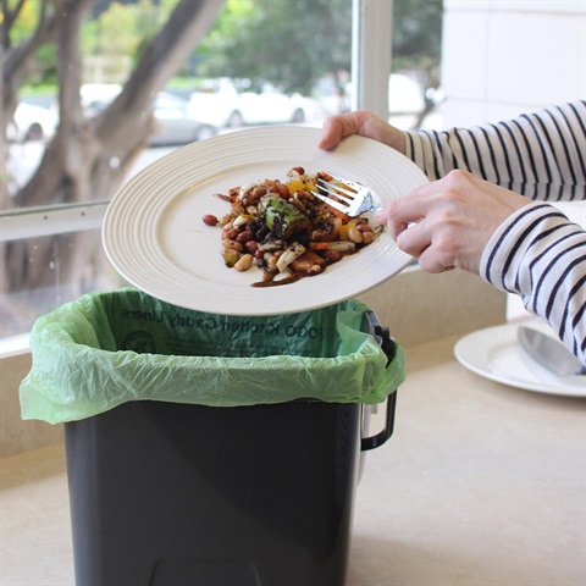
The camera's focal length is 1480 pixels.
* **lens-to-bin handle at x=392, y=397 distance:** 116 cm
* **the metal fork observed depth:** 121 cm
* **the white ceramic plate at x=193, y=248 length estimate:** 26 cm
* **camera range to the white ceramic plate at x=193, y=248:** 118 cm
